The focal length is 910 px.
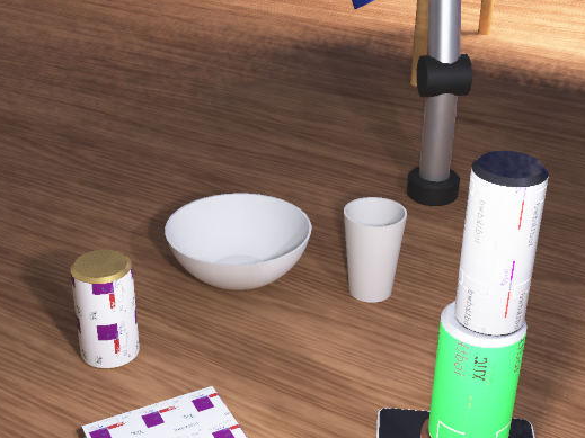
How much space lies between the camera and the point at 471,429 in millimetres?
728

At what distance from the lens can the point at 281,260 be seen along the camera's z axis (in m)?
1.10

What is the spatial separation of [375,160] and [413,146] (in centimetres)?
8.7

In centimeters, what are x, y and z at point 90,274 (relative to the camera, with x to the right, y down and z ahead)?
(-21.4, 5.9, 96.5)

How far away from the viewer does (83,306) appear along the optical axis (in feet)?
3.21

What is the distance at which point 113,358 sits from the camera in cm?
100.7

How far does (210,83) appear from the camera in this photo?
5.911 ft

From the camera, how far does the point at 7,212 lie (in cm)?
133.4

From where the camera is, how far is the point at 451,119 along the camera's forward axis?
1316 mm

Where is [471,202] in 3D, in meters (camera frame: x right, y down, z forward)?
(0.128, -0.012, 0.653)

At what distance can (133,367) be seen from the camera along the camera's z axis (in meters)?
1.02

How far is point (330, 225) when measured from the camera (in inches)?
51.57

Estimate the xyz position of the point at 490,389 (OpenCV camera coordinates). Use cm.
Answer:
(15.3, 13.2, 70.8)
